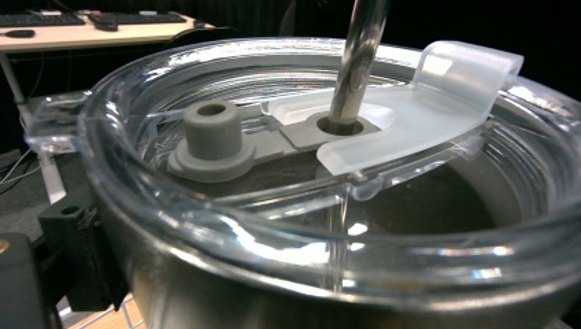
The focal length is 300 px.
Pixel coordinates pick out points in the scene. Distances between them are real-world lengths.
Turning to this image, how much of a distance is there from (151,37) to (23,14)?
548 mm

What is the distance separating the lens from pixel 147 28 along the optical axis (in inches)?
53.95

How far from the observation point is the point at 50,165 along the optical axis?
1589 mm

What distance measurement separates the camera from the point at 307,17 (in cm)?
122.4

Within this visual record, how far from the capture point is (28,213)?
53.77 inches

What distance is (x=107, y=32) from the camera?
124.1cm

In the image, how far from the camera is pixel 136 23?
4.585 feet

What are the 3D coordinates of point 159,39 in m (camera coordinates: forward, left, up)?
(1.293, 0.573, 0.550)

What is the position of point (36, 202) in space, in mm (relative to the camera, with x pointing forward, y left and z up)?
(1420, 1225, -180)

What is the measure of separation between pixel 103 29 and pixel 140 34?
161 mm

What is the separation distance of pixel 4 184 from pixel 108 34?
984 mm

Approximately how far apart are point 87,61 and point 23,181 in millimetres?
710

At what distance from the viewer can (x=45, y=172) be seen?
5.060 ft

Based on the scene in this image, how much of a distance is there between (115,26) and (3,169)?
102.6 cm

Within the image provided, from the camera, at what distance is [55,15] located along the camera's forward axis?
131.7 cm

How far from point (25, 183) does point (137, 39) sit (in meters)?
0.992

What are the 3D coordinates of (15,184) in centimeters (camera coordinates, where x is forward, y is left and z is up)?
(150.2, 139.9, -10.0)

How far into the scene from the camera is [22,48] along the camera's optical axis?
1016 millimetres
